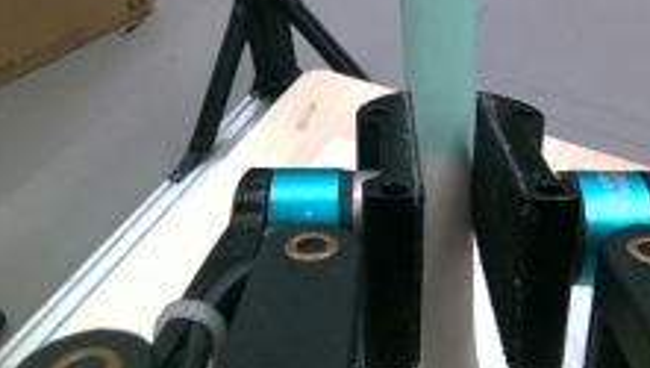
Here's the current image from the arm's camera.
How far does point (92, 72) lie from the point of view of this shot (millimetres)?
1774 millimetres
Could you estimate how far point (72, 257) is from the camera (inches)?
53.6 inches
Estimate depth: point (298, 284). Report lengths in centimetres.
6.5 centimetres
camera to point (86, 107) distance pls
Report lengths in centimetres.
167.5 centimetres
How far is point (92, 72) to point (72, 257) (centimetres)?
62.4 centimetres
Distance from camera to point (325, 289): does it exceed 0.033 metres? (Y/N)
Y
